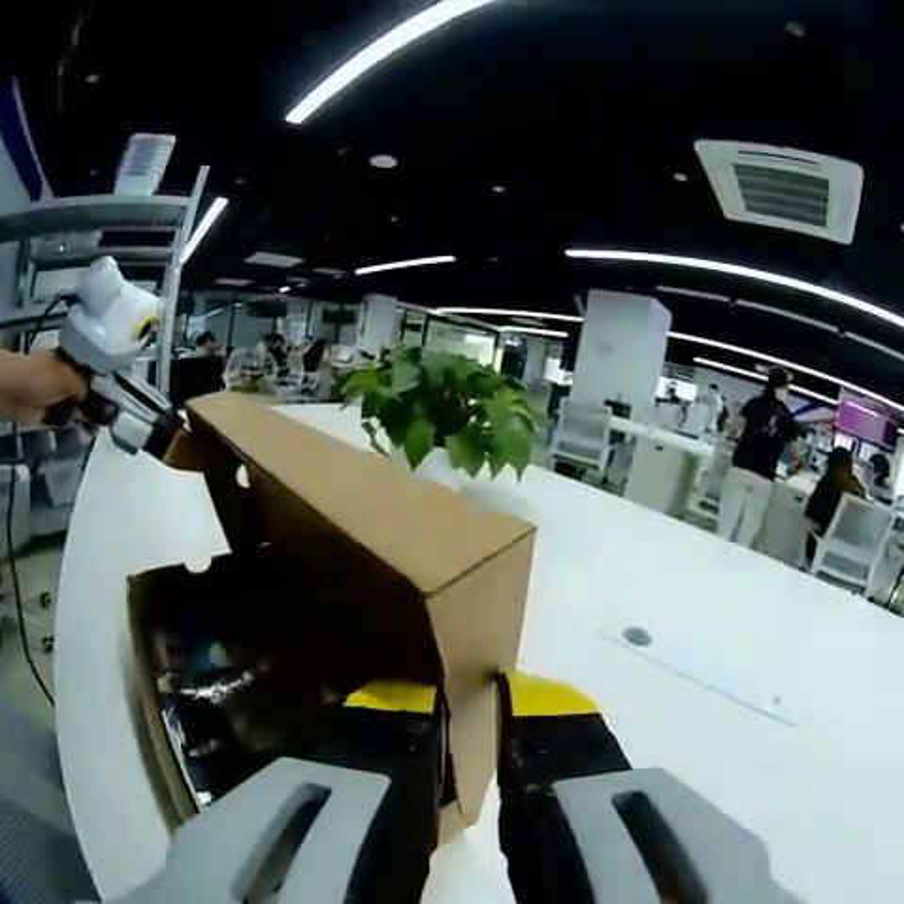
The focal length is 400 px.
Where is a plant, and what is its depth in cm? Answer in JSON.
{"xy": [434, 400], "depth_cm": 62.0}
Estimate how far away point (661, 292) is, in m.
4.670
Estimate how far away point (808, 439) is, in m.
3.722
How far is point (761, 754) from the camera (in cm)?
24.8
